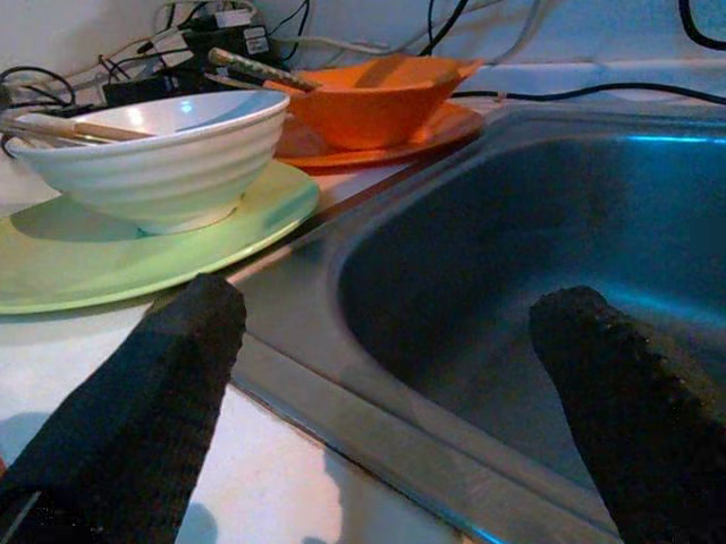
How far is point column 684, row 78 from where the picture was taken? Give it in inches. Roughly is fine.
about 16 inches
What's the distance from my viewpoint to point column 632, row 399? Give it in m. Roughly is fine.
about 0.07 metres
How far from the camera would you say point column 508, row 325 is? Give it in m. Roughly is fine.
about 0.42 metres
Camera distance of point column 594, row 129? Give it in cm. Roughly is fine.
about 40 centimetres
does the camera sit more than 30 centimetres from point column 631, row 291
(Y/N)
Y
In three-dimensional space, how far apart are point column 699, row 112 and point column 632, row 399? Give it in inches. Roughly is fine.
about 17 inches
